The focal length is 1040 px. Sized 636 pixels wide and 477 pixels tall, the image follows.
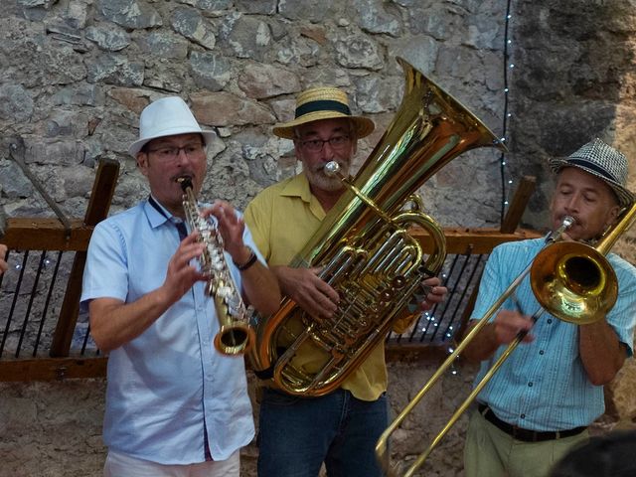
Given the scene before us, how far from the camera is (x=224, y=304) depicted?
2.65 metres

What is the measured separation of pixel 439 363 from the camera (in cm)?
484

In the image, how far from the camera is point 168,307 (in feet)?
9.00

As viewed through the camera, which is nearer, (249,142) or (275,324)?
(275,324)

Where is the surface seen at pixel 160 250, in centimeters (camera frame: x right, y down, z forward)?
(-45, 4, 298)

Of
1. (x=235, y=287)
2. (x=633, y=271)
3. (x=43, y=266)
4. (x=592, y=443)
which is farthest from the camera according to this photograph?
(x=43, y=266)

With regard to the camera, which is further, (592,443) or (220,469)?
(220,469)

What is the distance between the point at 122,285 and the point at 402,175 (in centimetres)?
96

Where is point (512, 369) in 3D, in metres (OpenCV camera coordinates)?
(0.60, 0.40, 3.19)

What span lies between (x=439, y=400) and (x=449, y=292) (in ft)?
1.71

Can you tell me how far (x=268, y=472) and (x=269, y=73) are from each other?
185 cm

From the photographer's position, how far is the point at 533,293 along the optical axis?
314cm

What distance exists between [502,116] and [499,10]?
1.70 feet

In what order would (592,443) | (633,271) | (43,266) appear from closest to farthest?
(592,443), (633,271), (43,266)

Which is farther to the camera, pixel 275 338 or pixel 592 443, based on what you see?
pixel 275 338

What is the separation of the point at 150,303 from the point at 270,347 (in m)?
0.68

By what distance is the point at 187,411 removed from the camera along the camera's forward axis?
2934mm

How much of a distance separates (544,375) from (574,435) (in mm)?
222

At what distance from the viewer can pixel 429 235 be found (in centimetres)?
359

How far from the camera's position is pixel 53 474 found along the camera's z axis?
4051mm

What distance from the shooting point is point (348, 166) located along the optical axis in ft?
11.3

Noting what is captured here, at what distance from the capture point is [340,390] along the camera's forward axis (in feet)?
11.1

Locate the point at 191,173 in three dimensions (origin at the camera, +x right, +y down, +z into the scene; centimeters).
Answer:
(-37, -19, 301)
